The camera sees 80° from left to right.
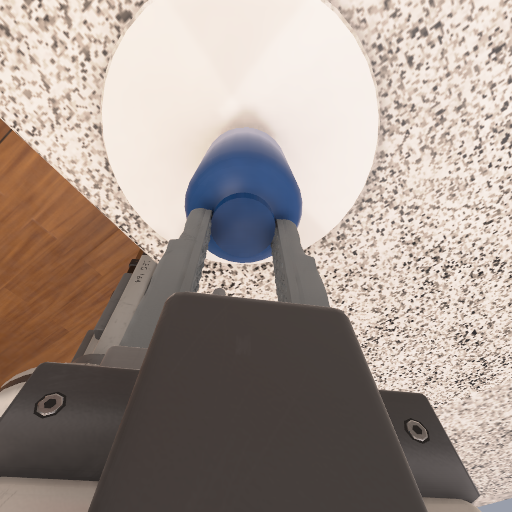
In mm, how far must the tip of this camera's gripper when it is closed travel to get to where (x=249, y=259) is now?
25

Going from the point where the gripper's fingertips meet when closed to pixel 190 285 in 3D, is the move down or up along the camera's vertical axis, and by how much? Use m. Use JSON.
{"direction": "down", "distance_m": 0.025}

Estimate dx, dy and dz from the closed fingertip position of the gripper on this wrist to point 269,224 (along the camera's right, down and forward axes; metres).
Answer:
(0.014, -0.001, -0.010)

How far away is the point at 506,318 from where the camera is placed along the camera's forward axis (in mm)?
434

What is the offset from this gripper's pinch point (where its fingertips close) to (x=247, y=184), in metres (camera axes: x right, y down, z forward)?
(0.003, -0.022, -0.010)

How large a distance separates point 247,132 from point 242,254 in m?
0.099

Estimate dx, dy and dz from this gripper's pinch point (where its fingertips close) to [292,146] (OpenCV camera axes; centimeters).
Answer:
(4.2, -8.9, 12.1)

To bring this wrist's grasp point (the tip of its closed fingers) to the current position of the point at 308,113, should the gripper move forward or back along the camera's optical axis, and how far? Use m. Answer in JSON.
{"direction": "forward", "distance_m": 0.108}

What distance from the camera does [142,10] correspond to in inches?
9.41

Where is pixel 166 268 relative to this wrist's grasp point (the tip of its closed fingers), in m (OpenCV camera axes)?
(-0.025, 0.020, -0.059)

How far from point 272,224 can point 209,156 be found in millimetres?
57

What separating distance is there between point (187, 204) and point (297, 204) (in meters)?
0.062

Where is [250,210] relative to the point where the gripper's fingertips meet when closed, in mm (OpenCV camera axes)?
(5, -8, -14)

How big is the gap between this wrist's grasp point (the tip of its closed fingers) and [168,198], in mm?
175

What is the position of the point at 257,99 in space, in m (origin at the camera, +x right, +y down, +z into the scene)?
(0.001, -0.138, 0.268)

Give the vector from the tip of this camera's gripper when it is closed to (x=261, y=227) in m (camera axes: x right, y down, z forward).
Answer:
(0.010, 0.001, -0.009)

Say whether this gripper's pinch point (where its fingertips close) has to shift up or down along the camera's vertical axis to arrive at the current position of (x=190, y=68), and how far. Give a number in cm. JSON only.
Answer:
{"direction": "up", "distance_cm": 14.3}

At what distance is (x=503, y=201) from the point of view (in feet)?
1.120

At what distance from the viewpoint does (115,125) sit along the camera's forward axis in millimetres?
279

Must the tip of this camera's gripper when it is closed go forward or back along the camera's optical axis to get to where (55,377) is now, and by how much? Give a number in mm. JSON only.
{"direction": "back", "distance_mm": 111}
